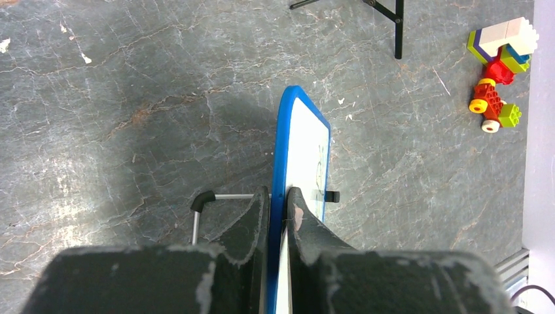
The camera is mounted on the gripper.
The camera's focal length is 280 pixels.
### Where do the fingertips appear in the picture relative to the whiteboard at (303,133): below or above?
below

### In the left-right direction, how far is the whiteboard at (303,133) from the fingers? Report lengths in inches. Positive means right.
+0.6

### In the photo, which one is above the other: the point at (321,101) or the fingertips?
the point at (321,101)

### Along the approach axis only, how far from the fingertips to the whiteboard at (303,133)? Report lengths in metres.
0.030

